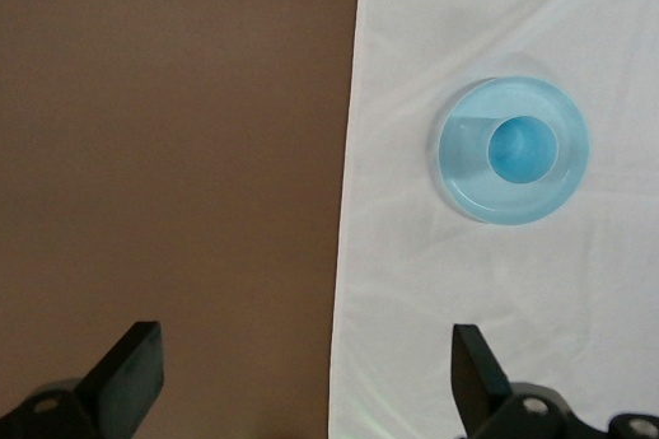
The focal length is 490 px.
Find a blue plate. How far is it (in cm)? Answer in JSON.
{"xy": [513, 141], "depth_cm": 60.3}
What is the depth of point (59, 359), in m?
0.680
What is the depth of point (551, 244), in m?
0.634
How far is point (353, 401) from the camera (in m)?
0.681
